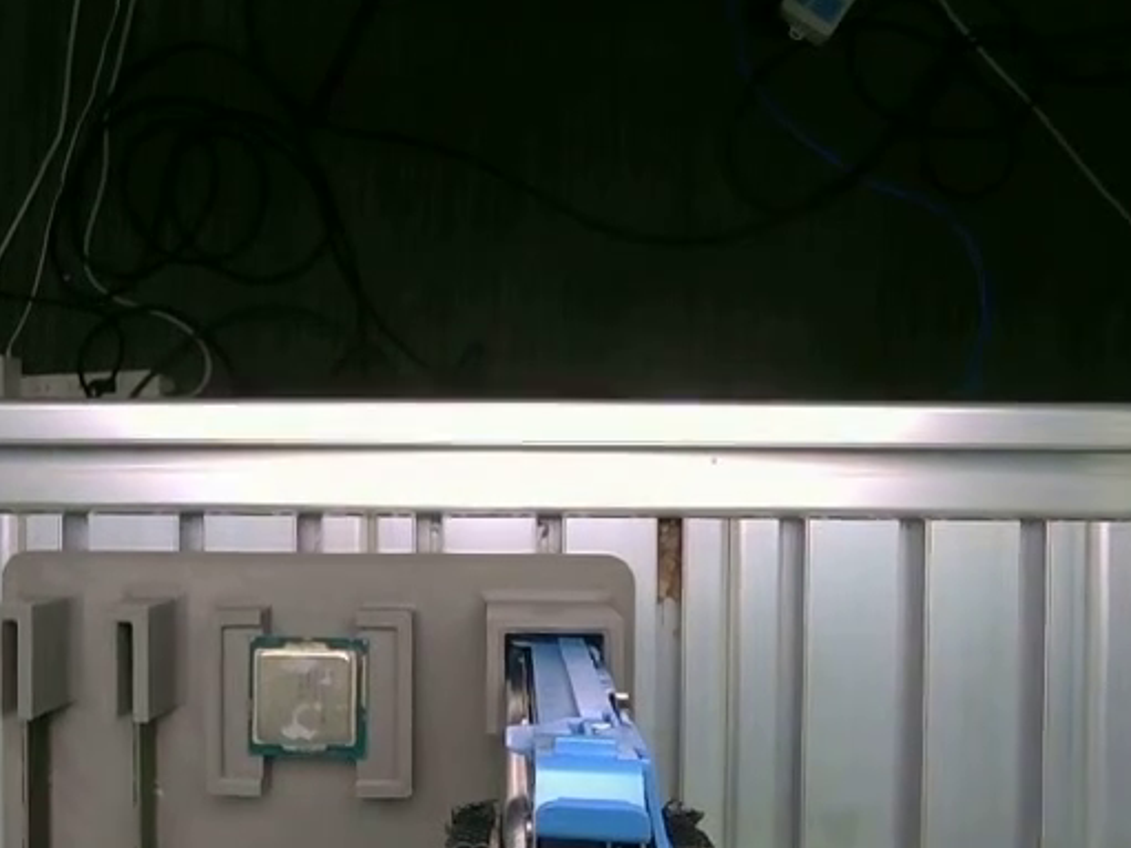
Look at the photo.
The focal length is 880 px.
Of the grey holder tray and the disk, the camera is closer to the disk.
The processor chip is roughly 3.7 cm across.
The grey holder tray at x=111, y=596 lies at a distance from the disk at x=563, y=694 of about 16.6 cm.
